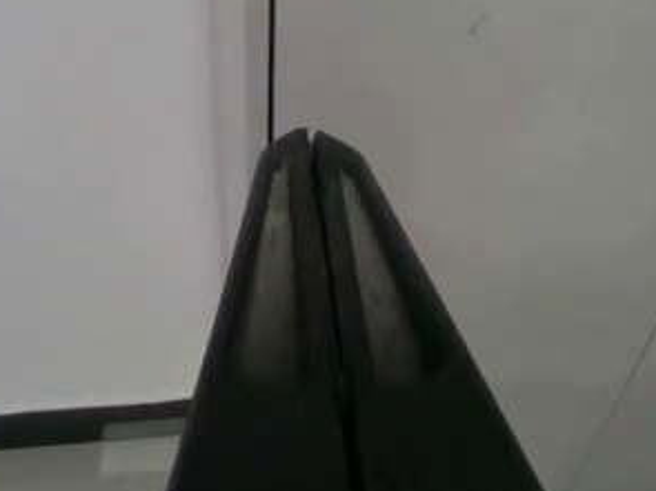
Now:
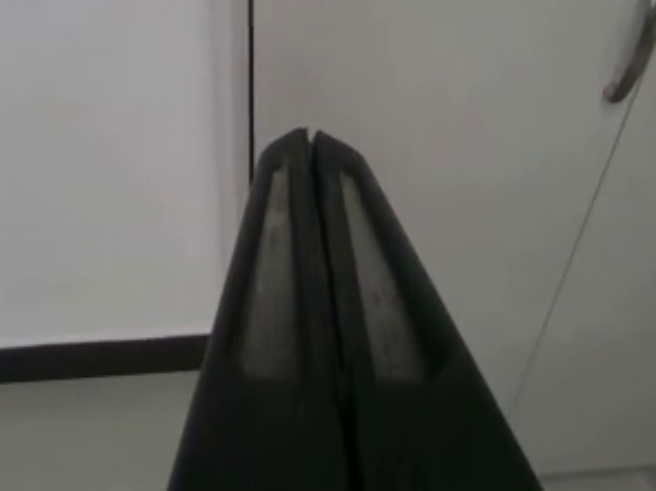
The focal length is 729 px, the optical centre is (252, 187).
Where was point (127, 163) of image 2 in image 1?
[120, 226]
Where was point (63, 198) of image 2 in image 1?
[49, 264]
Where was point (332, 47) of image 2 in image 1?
[369, 155]
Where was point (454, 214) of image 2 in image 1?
[506, 328]
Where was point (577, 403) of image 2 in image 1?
out of view
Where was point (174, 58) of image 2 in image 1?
[172, 115]
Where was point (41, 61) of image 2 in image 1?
[20, 119]
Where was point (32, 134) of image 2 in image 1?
[12, 197]
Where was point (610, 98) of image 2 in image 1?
out of view
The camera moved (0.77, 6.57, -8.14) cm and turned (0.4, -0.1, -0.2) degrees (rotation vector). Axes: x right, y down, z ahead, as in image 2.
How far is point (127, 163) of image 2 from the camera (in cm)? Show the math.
Match in image 1: (120, 226)
Lens distortion: small
Corrected for the turn = (120, 226) rotated by (-0.4, 0.1, 0.2) degrees = (121, 231)
Shift in y = 231 - 163 = 68 px
Pixels from centre = 231 - 187 = 44 px
Depth = (focal length × move down - pixels from centre × move ahead) / shift = (729 × 6.57 - 44 × (-8.14)) / 68 = (4789.53 - (-358.16)) / 68 = 5147.69 / 68 = 75.7 cm
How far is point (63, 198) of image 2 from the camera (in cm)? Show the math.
Match in image 1: (49, 264)
Lens distortion: small
Corrected for the turn = (49, 264) rotated by (-0.4, 0.1, 0.2) degrees = (50, 268)
Shift in y = 268 - 198 = 70 px
Pixels from centre = 268 - 187 = 81 px
Depth = (focal length × move down - pixels from centre × move ahead) / shift = (729 × 6.57 - 81 × (-8.14)) / 70 = (4789.53 - (-659.34)) / 70 = 5448.87 / 70 = 77.8 cm
